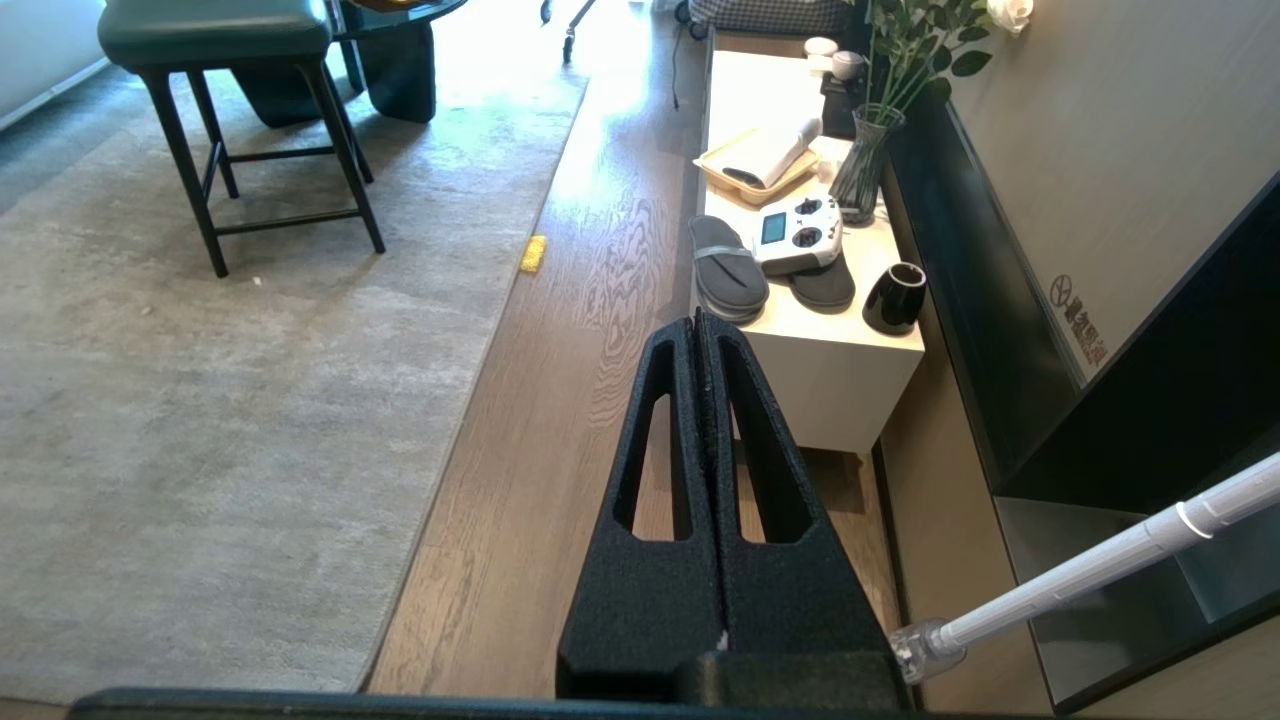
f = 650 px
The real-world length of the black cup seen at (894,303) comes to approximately 12 cm.
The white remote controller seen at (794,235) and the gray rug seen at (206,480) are 123 cm apart.
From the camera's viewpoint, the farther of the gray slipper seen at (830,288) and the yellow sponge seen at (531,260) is the yellow sponge.
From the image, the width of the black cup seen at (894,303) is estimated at 9 cm.
